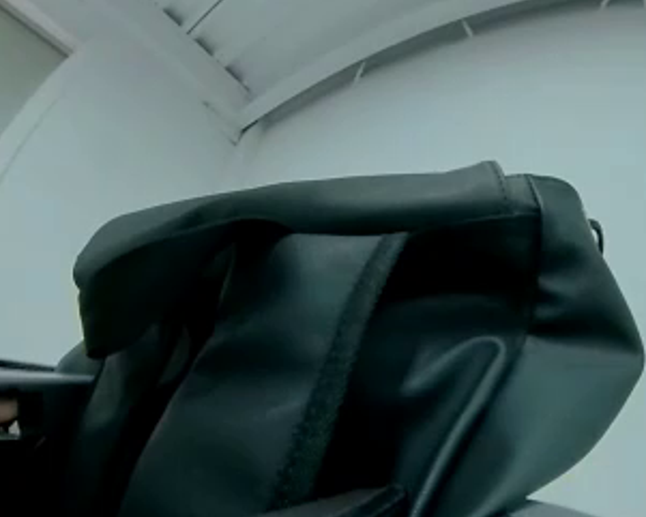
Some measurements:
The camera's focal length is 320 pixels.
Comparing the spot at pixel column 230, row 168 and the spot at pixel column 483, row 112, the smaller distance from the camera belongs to the spot at pixel column 483, row 112.
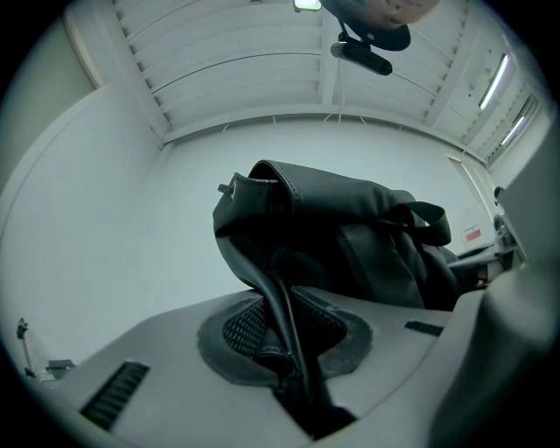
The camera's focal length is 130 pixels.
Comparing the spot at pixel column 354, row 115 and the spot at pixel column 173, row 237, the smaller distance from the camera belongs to the spot at pixel column 173, row 237.
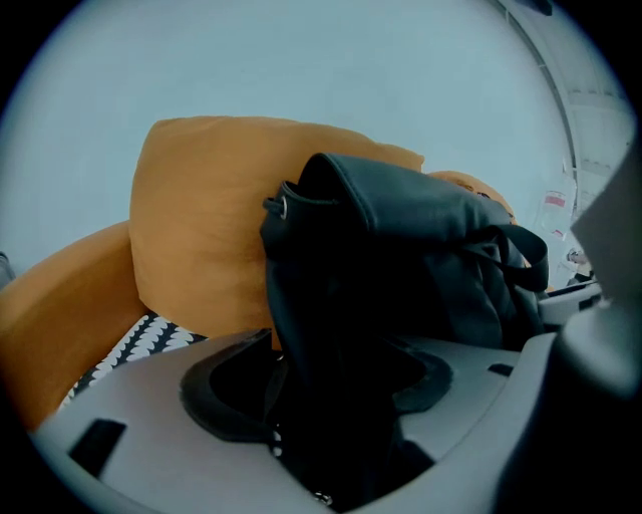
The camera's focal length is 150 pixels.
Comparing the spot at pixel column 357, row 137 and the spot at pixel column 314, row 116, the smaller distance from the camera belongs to the spot at pixel column 357, row 137.
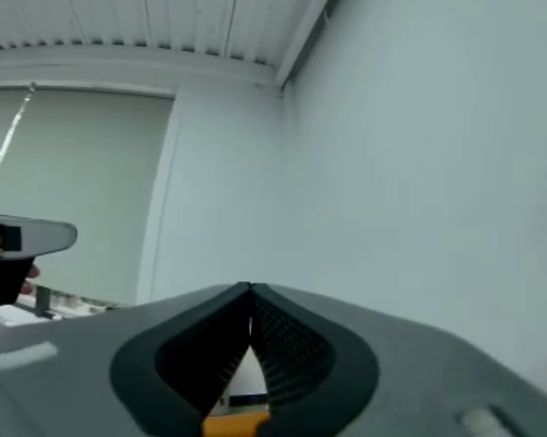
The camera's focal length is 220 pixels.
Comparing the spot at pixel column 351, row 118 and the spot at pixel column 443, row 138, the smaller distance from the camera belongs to the spot at pixel column 443, row 138.
